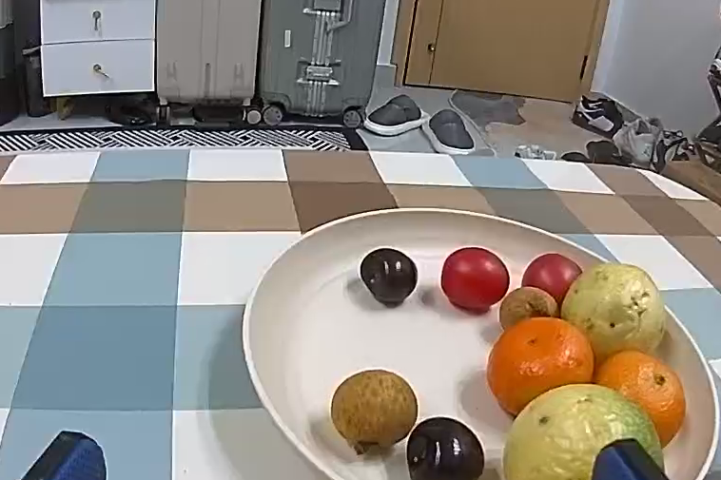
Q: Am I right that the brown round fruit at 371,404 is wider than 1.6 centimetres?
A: Yes.
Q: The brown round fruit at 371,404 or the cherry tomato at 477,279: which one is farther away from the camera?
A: cherry tomato
